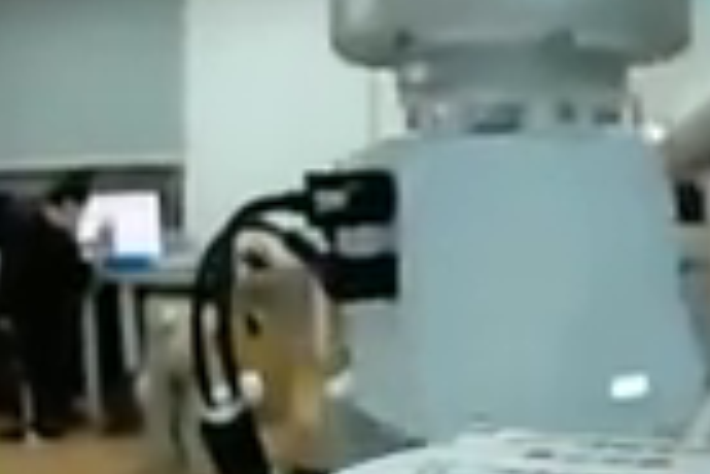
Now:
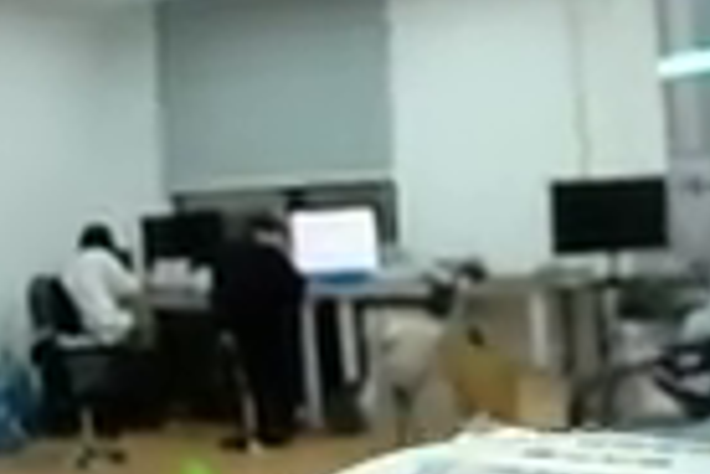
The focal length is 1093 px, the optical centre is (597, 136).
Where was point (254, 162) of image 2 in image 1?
[42, 142]
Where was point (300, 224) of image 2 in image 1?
[86, 207]
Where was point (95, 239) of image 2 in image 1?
out of view
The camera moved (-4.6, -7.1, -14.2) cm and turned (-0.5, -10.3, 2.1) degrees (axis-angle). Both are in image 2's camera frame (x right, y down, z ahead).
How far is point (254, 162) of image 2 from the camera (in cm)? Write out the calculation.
Same point in image 1: (42, 142)
Lens distortion: too large to triangulate
Estimated depth ≈ 574.3 cm
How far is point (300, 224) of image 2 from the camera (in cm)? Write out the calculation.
Same point in image 1: (86, 207)
Lens distortion: too large to triangulate
Estimated depth ≈ 562.9 cm
